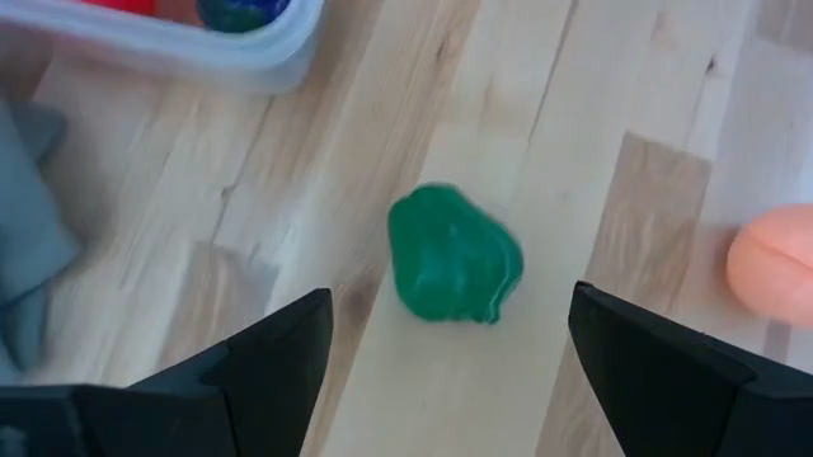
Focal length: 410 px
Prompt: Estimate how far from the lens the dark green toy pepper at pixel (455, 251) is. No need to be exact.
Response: About 145 millimetres.

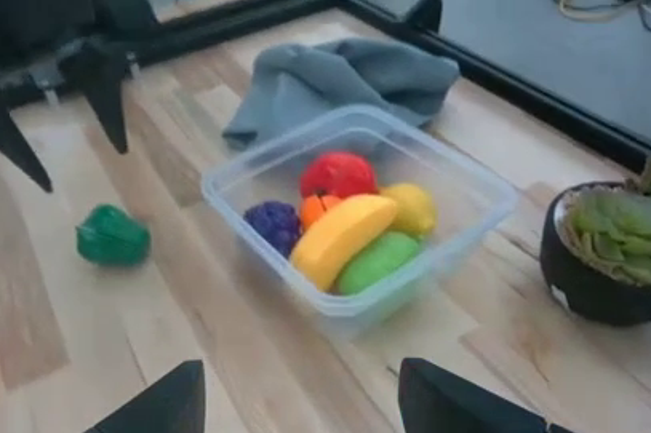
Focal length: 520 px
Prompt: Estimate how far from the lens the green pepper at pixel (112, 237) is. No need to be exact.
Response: About 403 millimetres.

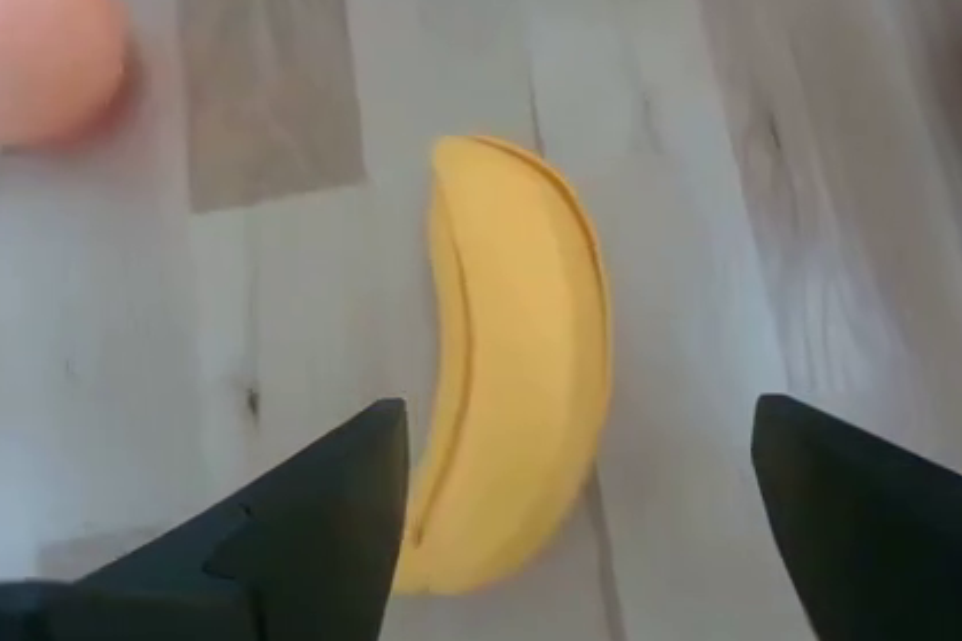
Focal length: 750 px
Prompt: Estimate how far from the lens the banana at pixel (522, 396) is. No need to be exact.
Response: About 138 millimetres.

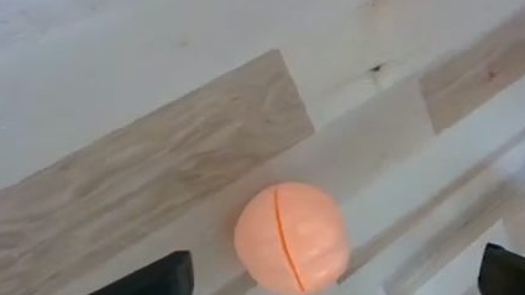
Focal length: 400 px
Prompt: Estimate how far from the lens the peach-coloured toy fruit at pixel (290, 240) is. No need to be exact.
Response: About 165 millimetres.

